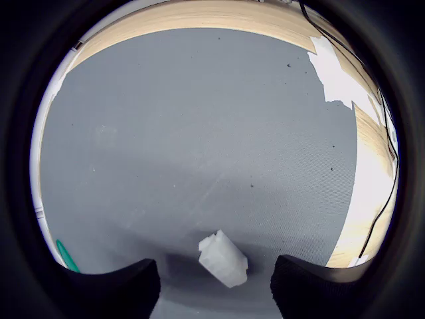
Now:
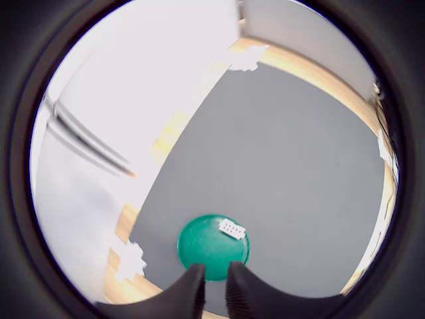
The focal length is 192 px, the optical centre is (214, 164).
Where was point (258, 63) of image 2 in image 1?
[66, 73]
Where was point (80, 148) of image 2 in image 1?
out of view
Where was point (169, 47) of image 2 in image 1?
out of view
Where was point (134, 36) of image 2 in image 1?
out of view
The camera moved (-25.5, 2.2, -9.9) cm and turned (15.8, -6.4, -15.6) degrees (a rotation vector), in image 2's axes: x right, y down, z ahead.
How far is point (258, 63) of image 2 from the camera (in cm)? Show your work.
Match in image 1: (66, 73)
Lens distortion: too large to triangulate
Depth ≈ 27.9 cm
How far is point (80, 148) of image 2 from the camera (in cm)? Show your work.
Match in image 1: out of view, so can't triangulate
Depth ≈ 12.5 cm
